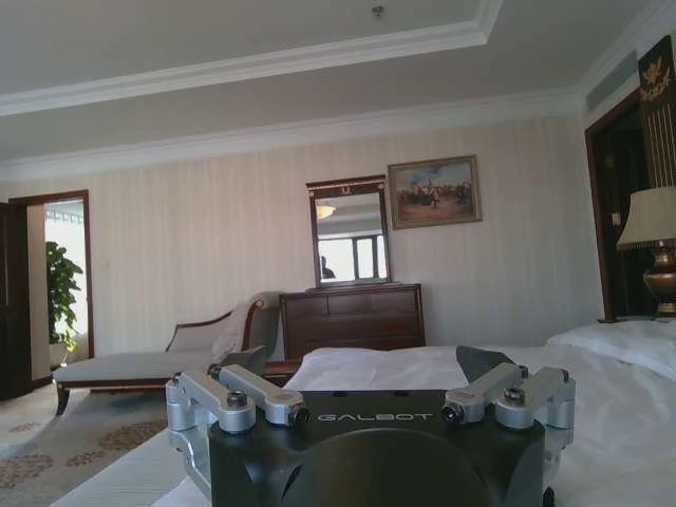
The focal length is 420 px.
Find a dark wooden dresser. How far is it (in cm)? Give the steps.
Pixel: (378, 317)
Endpoints: (283, 326), (422, 312)
Apparent size = √((422 - 283)² + (326 - 312)²) = 140 px
True size ≈ 112.9 cm
Depth = focal length × true size / apparent size = 420 × 112.9 / 140 = 338.7 cm
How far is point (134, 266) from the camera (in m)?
4.127
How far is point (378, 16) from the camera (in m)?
2.632
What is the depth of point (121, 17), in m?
2.443
